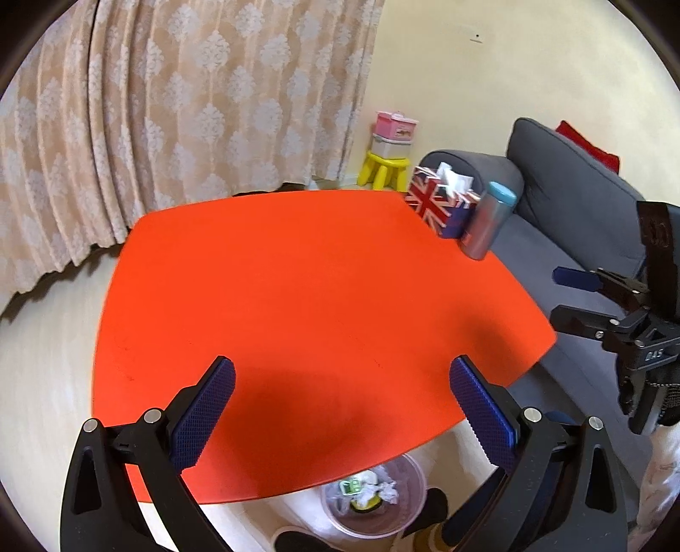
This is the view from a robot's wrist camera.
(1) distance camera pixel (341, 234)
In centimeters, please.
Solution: 46.5
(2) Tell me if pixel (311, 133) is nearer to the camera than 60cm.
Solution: no
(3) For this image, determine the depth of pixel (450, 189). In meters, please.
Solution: 0.491
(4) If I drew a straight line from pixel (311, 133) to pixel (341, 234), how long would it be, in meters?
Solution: 0.968
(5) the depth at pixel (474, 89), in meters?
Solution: 1.040
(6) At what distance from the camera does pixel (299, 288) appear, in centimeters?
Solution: 35.7
